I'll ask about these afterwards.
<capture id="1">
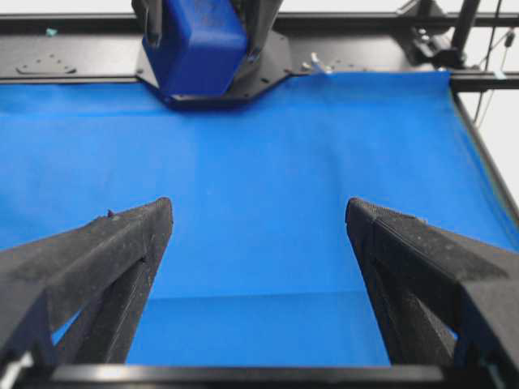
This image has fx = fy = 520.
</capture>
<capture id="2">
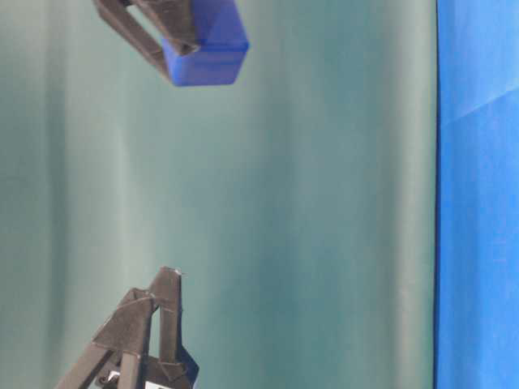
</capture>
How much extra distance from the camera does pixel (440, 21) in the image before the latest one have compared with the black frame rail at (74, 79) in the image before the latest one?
133 mm
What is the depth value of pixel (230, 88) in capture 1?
637 mm
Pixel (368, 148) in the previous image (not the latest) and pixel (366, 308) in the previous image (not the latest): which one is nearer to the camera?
pixel (366, 308) in the previous image (not the latest)
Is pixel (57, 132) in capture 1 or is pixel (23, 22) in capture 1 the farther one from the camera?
pixel (23, 22) in capture 1
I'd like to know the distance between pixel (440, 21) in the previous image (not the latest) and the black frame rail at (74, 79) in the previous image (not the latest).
555 mm
